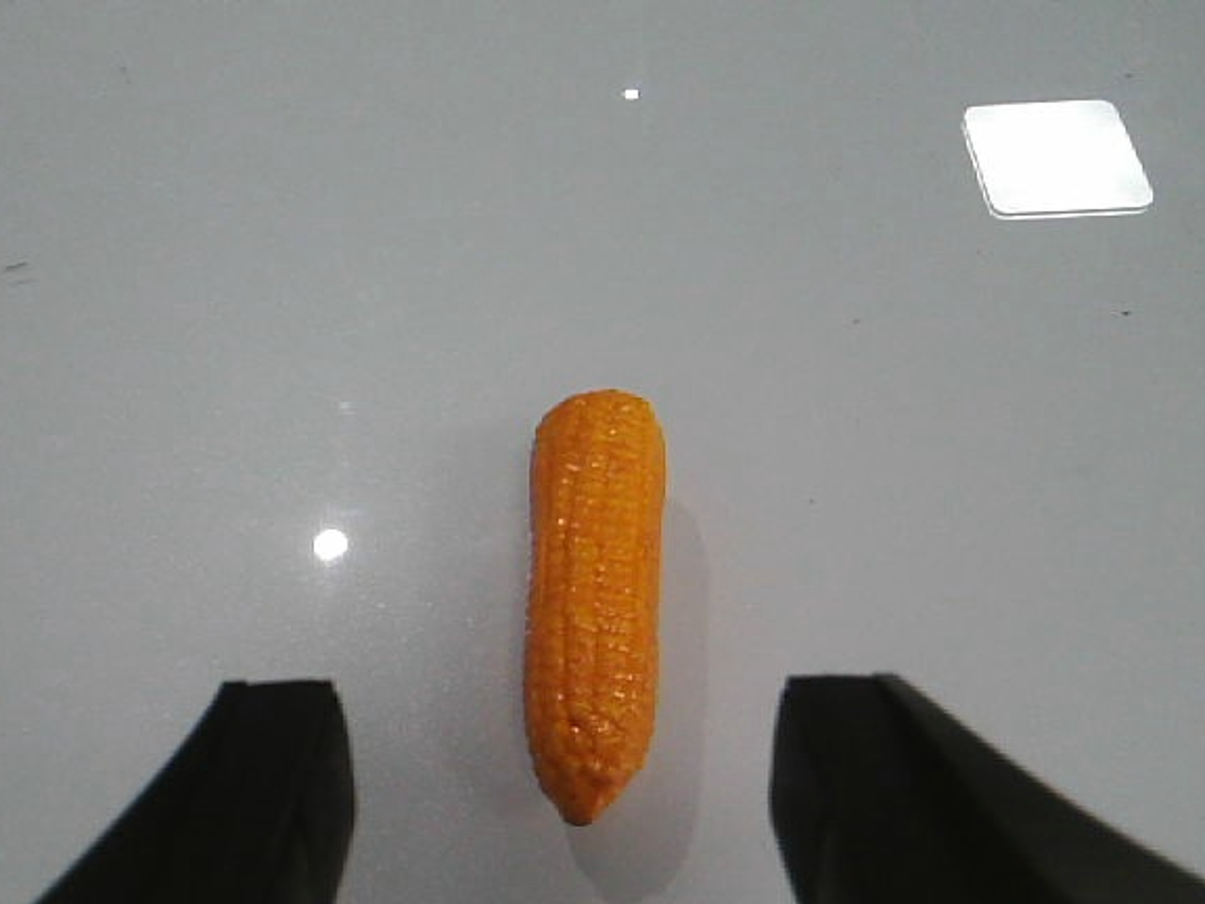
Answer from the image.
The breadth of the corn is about 1.5 in.
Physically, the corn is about 5.2 in in length.
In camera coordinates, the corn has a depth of 11.2 in.
